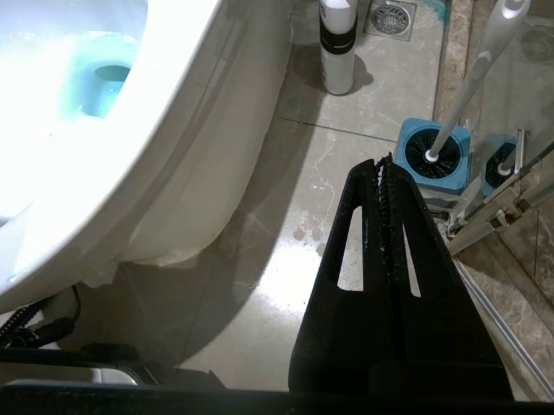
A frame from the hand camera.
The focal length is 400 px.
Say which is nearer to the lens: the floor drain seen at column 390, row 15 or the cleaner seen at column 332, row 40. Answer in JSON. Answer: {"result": "cleaner"}
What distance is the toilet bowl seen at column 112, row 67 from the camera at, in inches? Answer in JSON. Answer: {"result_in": 20.9}
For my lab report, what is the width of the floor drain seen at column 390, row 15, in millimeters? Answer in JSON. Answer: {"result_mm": 94}
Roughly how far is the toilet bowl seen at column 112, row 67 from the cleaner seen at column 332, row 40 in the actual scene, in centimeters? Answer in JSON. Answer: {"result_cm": 31.5}
